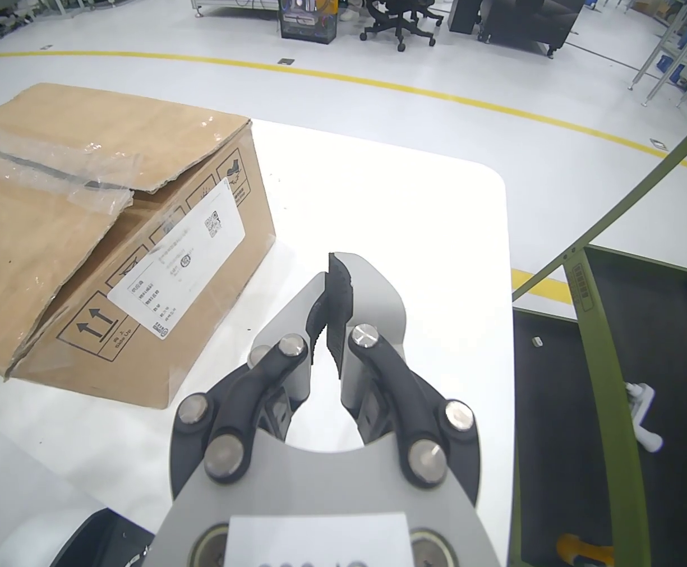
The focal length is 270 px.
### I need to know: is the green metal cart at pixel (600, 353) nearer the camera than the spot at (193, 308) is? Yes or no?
no

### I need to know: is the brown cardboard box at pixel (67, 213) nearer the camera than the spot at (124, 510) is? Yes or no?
yes

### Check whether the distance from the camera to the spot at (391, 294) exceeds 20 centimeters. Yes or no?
no

